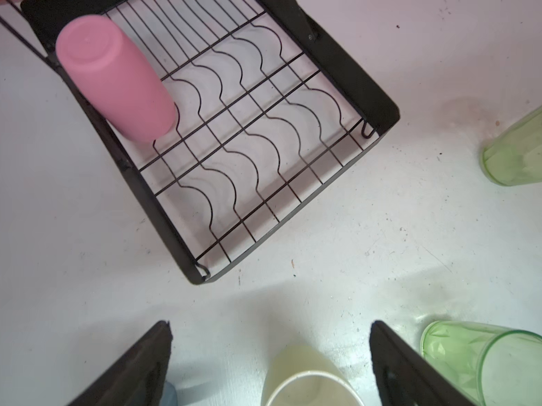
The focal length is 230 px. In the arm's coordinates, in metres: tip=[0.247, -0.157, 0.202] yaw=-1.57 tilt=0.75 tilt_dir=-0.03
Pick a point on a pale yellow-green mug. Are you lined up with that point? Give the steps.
Pale yellow-green mug: at (309, 384)
Spot straight below the gripper: (262, 297)
Offset right in the image ≈ 0.052 m
Offset up in the image ≈ -0.087 m
Image right, in the arm's axes = (cos(yaw), sin(yaw)) = (cos(-1.57), sin(-1.57)) = (0.001, -1.000)
Image up, in the arm's axes = (-sin(yaw), cos(yaw)) = (1.000, 0.001)
Move = offset right * image right + offset up * image up = 0.052 * (0.001, -1.000) + (-0.087) * (1.000, 0.001) = (-0.087, -0.052) m
New position = tip + move = (0.247, -0.157) + (-0.087, -0.052) = (0.160, -0.209) m
Length of the move = sqrt((-0.087)^2 + (-0.052)^2) = 0.101 m
Lined up (within 0.02 m)? 0.101 >= 0.02, so no
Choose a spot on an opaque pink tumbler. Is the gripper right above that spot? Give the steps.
Opaque pink tumbler: at (115, 77)
Spot straight below the gripper: (262, 297)
Offset right in the image ≈ -0.136 m
Offset up in the image ≈ 0.187 m
Image right, in the arm's axes = (cos(yaw), sin(yaw)) = (cos(-1.57), sin(-1.57)) = (0.001, -1.000)
Image up, in the arm's axes = (-sin(yaw), cos(yaw)) = (1.000, 0.001)
Move = offset right * image right + offset up * image up = -0.136 * (0.001, -1.000) + 0.187 * (1.000, 0.001) = (0.187, 0.136) m
New position = tip + move = (0.247, -0.157) + (0.187, 0.136) = (0.434, -0.021) m
Length of the move = sqrt(0.187^2 + 0.136^2) = 0.231 m
Lined up (within 0.02 m)? 0.231 >= 0.02, so no
